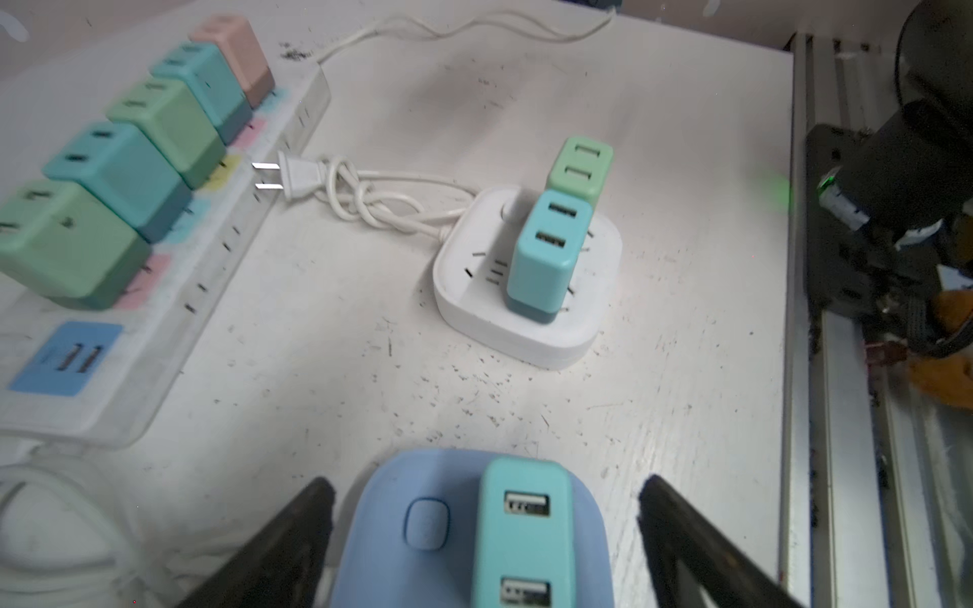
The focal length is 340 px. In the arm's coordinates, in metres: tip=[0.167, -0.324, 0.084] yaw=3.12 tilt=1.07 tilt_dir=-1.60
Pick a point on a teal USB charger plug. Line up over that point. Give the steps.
Teal USB charger plug: pixel (525, 516)
Where the gripper would land: (481, 496)
Gap right in the image ~ 0.012 m
Gap up in the image ~ -0.005 m
Image right, in the arm's axes = (cos(yaw), sin(yaw)) = (cos(3.12), sin(3.12)) = (-1.000, 0.022)
Image up, in the arm's axes = (-sin(yaw), cos(yaw)) = (-0.022, -1.000)
Move = gap right * image right + gap up * image up = 0.012 * (-1.000, 0.022) + (-0.005) * (-0.022, -1.000) = (-0.012, 0.005) m
Goal = tip + move = (0.167, -0.324) + (-0.012, 0.005) = (0.155, -0.319) m
Length of the move = sqrt((-0.012)**2 + 0.005**2) = 0.013 m
Lined up before the move (within 0.02 m)? 0.013 < 0.02, so yes
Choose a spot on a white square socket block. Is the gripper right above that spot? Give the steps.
White square socket block: pixel (471, 269)
Where the gripper would land: (481, 496)
Gap right in the image ~ -0.004 m
Gap up in the image ~ 0.109 m
Image right, in the arm's axes = (cos(yaw), sin(yaw)) = (cos(3.12), sin(3.12)) = (-1.000, 0.022)
Image up, in the arm's axes = (-sin(yaw), cos(yaw)) = (-0.022, -1.000)
Move = gap right * image right + gap up * image up = -0.004 * (-1.000, 0.022) + 0.109 * (-0.022, -1.000) = (0.002, -0.109) m
Goal = tip + move = (0.167, -0.324) + (0.002, -0.109) = (0.169, -0.433) m
Length of the move = sqrt(0.002**2 + (-0.109)**2) = 0.109 m
Lined up (within 0.02 m)? 0.109 >= 0.02, so no
